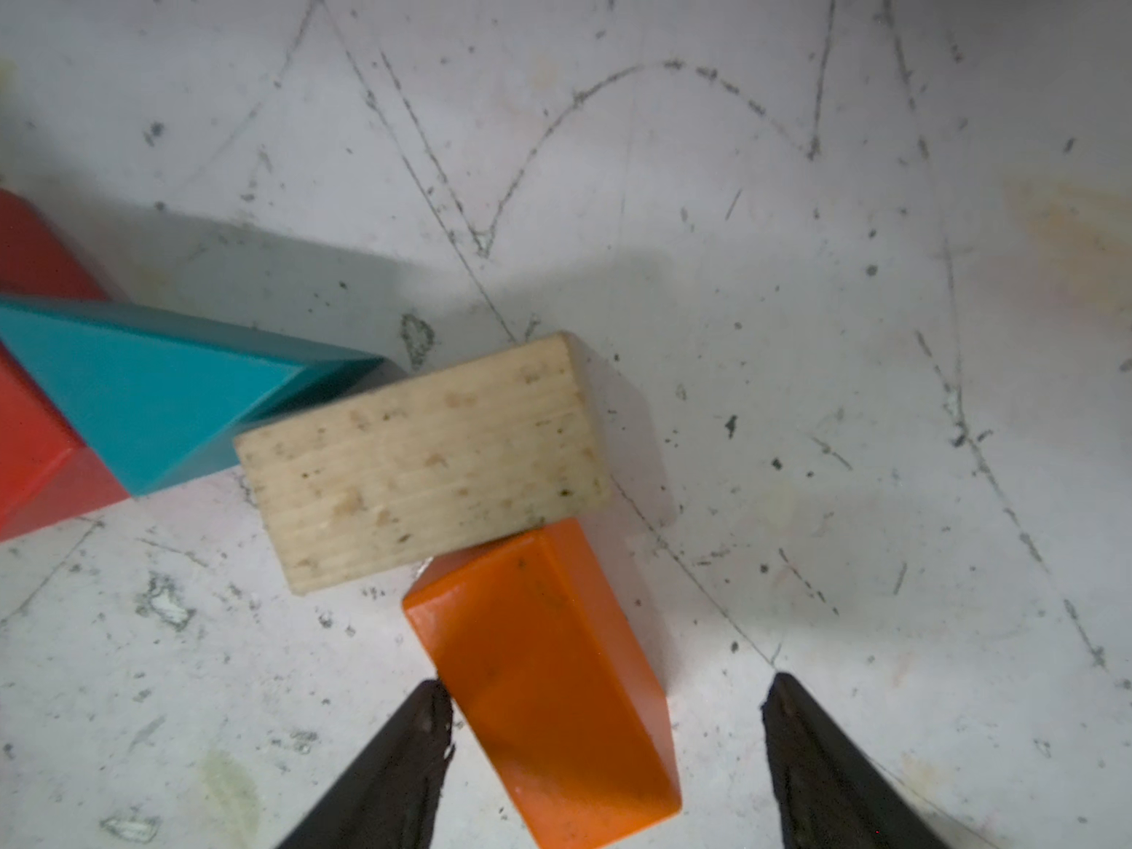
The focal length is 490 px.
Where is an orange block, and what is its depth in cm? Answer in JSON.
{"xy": [536, 643], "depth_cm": 8.9}
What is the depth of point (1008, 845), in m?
0.129
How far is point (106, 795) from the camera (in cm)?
12.9
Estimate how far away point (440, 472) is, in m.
0.084
